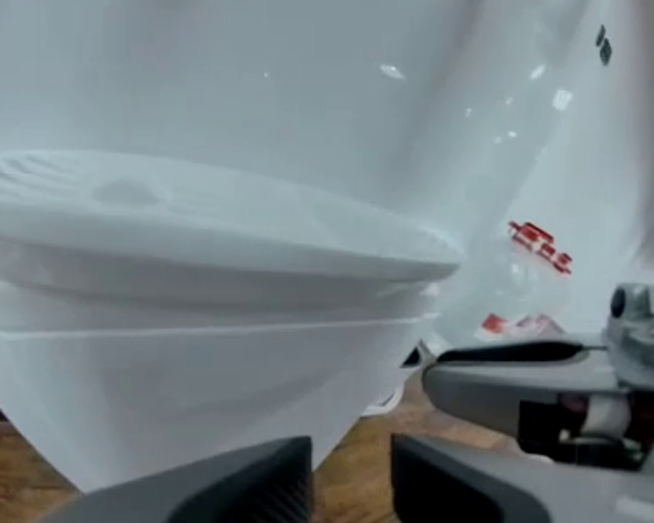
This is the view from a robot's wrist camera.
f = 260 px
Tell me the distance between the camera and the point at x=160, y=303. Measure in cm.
8.4 cm
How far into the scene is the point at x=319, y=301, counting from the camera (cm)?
11.8 cm
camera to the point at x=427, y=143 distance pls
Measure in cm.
13.2 cm
